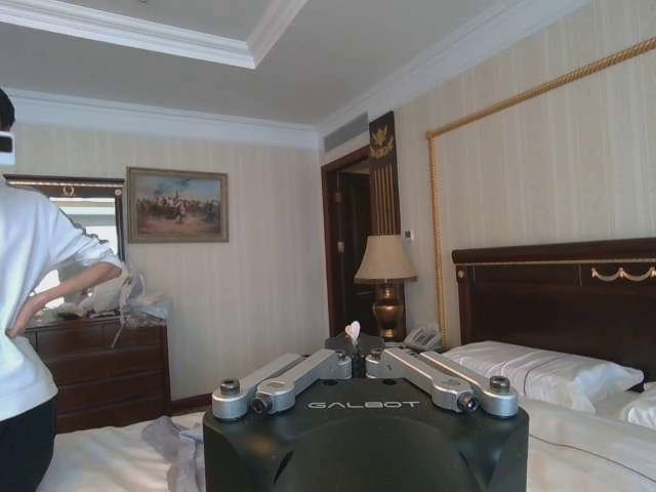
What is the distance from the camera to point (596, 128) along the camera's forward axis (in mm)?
1805

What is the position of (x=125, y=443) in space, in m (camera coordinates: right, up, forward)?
(-0.664, -0.624, 1.302)

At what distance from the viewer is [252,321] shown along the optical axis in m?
3.639

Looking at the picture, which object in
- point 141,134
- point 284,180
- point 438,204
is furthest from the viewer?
point 284,180

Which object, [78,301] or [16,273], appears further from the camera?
[78,301]

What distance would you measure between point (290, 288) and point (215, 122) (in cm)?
164.0

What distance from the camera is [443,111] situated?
2585 mm

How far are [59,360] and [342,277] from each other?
7.634 feet

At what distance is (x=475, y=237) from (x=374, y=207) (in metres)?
0.999

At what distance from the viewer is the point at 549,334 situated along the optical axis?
6.466 feet

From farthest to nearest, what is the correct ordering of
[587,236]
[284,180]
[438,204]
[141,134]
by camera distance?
1. [284,180]
2. [141,134]
3. [438,204]
4. [587,236]

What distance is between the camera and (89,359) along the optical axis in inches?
102.08

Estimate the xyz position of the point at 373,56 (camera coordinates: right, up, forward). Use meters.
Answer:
(0.291, 1.295, 2.669)

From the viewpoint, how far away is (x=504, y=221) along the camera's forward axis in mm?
2224

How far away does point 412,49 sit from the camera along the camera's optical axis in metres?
2.610

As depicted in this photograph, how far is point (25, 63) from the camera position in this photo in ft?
8.053

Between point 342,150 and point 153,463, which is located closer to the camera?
point 153,463

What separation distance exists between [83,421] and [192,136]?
228.3 centimetres

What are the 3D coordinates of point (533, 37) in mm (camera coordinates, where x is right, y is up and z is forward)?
(1042, 1097, 2046)

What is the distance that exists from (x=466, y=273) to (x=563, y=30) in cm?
131.5

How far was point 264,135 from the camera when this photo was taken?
12.349ft

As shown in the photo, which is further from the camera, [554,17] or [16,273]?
[554,17]

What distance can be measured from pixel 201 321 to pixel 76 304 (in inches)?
38.18
